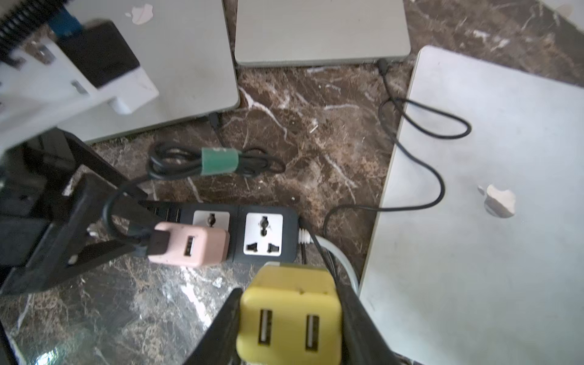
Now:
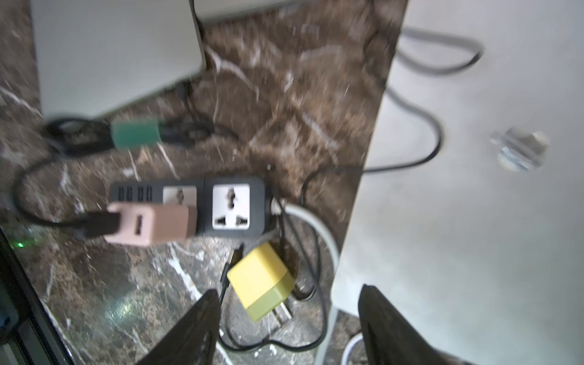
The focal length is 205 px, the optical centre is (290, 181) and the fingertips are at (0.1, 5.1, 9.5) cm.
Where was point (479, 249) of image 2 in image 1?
[474, 283]
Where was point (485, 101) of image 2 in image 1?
[473, 163]
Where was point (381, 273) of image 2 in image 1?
[396, 303]
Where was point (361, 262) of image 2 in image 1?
[380, 292]
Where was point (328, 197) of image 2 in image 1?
[347, 230]
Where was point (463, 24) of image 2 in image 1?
[454, 104]
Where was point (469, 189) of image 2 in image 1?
[465, 231]
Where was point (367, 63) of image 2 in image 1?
[380, 121]
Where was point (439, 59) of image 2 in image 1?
[438, 128]
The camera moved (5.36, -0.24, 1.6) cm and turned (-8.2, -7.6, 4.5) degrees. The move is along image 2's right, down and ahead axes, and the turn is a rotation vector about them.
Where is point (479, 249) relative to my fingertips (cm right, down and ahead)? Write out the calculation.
In image 1: (474, 283)
Lens distortion: small
Without the rotation = (474, 283) rotated by (8.2, 7.6, -4.5) degrees = (524, 243)
Disparity in x = 524 - 479 = 45 px
Pixels from centre = 524 - 290 = 234 px
Depth = (focal length · move right - pixels from centre · move ahead) / disparity = (205 · 5.36 - 234 · 1.6) / 45 = (1098.8 - 374.4) / 45 = 724.4 / 45 = 16.1 cm
Right of the camera ≈ 14.9 cm
Down from the camera ≈ 5.0 cm
From the fingertips = (right, down, depth) - fingertips = (14.9, 5.0, 16.1) - (0.1, 5.1, 9.5) = (14.8, -0.1, 6.6) cm
Would closing now pinch that exact spot? no
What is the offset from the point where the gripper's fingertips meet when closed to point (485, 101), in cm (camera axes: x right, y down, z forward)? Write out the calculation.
In image 1: (473, 163)
Lens distortion: small
Without the rotation = (473, 163) rotated by (8.2, 7.6, -4.5) degrees = (532, 110)
Disparity in x = 532 - 485 = 47 px
Pixels from centre = 532 - 290 = 242 px
Depth = (focal length · move right - pixels from centre · move ahead) / disparity = (205 · 5.36 - 242 · 1.6) / 47 = (1098.8 - 387.2) / 47 = 711.6 / 47 = 15.1 cm
Right of the camera ≈ 14.4 cm
Down from the camera ≈ -5.6 cm
From the fingertips = (right, down, depth) - fingertips = (14.4, -5.6, 15.1) - (0.1, 5.1, 9.5) = (14.3, -10.7, 5.6) cm
Would closing now pinch that exact spot? no
